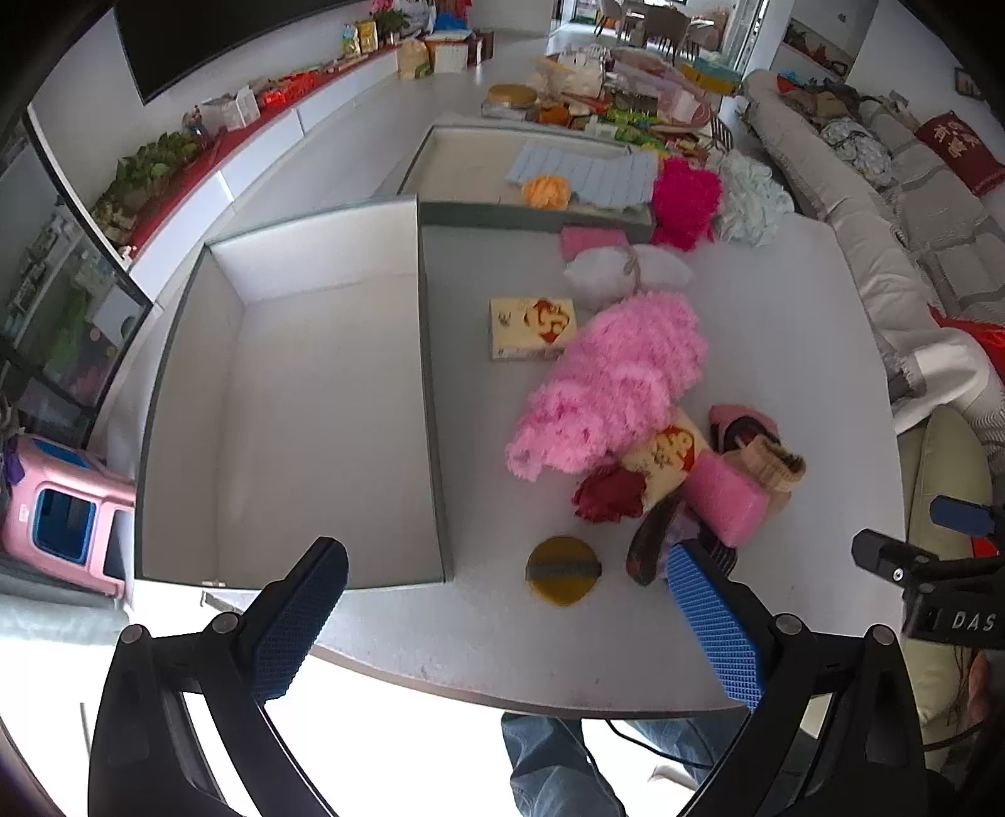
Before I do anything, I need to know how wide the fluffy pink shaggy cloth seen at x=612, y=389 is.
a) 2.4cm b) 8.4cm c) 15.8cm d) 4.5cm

b)

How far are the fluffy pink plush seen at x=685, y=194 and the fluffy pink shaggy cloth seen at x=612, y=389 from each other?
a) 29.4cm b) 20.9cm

a)

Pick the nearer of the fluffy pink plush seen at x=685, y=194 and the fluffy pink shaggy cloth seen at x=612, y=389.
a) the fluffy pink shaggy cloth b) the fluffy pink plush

a)

